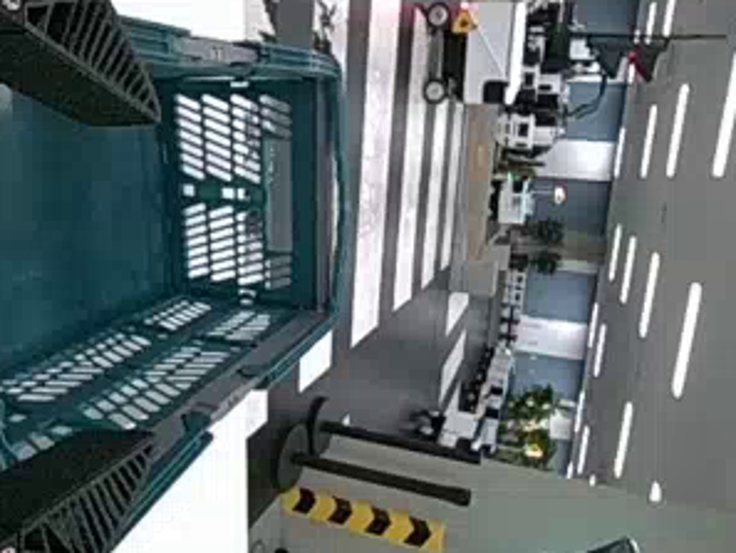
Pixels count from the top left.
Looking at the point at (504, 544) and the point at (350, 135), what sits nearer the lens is the point at (504, 544).
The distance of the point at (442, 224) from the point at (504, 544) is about 369 cm.
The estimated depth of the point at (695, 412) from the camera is 523 cm.
